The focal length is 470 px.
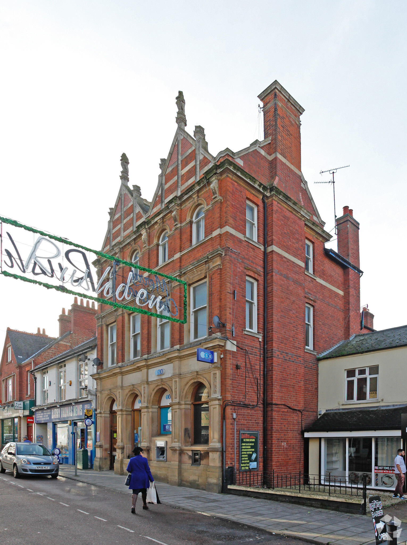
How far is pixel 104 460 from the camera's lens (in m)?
22.5

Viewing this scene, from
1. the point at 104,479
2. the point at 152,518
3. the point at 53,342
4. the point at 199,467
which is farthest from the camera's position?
the point at 53,342

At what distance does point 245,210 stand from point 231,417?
289 inches

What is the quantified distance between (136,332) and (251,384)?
7.14m

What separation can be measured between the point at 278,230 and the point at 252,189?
196 centimetres

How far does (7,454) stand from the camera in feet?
66.7

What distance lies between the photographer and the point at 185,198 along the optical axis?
18984 mm

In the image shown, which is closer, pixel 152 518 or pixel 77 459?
pixel 152 518

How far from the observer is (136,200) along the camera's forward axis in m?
23.2

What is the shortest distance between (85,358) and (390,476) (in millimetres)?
16335

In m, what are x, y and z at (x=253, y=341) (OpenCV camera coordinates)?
(1.78, 2.46, 16.88)

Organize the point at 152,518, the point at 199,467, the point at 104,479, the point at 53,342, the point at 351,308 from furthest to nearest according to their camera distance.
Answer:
the point at 53,342 → the point at 351,308 → the point at 104,479 → the point at 199,467 → the point at 152,518

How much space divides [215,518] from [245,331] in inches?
263

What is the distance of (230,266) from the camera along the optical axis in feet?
53.7

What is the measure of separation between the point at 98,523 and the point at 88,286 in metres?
6.12

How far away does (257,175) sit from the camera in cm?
1852

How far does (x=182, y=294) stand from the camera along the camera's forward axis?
59.5 ft

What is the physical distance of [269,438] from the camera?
16469 millimetres

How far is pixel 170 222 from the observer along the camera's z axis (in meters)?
20.0

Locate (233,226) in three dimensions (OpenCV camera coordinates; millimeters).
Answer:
(1064, -1637, 16875)

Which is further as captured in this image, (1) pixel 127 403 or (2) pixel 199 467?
(1) pixel 127 403

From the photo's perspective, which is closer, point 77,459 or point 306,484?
point 306,484

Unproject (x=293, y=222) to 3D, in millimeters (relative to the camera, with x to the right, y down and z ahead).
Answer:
(3727, -2081, 19641)
